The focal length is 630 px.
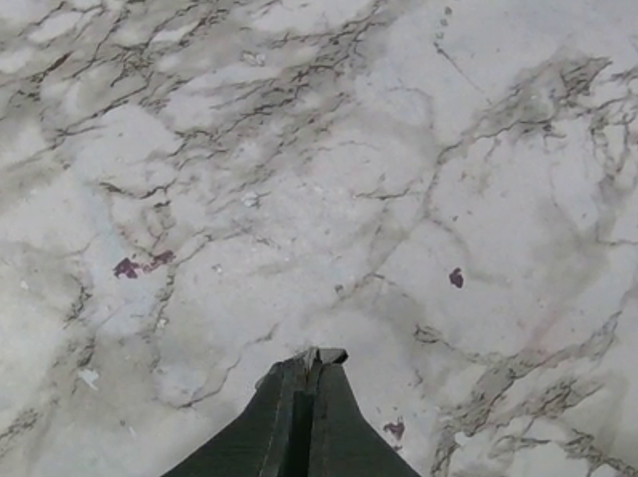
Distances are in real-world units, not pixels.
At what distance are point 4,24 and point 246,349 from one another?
170mm

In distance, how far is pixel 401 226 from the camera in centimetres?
30.2

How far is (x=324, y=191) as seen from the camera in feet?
0.969

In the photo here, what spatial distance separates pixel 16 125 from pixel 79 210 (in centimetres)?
4.3

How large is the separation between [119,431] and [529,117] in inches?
10.11

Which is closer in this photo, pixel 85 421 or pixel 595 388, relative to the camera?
pixel 85 421

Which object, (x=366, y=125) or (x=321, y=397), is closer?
(x=321, y=397)

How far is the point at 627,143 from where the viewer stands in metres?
0.355

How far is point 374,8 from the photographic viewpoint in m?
0.329

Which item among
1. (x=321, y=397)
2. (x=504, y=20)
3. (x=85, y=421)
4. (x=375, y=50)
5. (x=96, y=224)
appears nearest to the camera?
(x=321, y=397)

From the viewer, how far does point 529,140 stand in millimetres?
336

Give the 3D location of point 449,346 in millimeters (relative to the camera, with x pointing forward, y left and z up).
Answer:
(293, -62, -51)

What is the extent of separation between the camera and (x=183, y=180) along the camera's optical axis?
0.278 meters

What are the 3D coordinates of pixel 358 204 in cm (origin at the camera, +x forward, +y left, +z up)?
(29.9, -1.9, 1.6)

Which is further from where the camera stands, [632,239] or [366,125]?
[632,239]

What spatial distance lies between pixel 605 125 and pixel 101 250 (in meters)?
0.275

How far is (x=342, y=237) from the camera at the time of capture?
0.292 meters

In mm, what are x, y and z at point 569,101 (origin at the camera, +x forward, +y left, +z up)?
(351, -139, 76)

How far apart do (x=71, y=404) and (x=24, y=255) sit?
0.203 ft

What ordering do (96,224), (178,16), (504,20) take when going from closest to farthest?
1. (96,224)
2. (178,16)
3. (504,20)

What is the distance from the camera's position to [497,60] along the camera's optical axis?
34.3 centimetres

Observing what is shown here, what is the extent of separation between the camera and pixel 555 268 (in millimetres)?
321

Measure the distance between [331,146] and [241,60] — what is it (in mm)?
57
